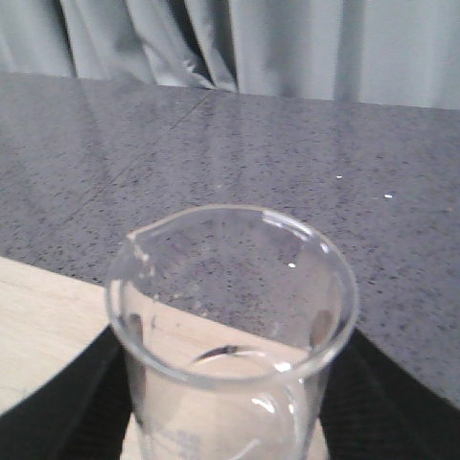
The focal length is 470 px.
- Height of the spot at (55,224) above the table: 0 millimeters
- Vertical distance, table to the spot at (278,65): 30 millimeters
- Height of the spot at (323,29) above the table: 65 millimeters
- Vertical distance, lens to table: 194 millimeters
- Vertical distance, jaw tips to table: 100 millimeters
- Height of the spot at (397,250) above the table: 0 millimeters
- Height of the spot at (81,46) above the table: 41 millimeters
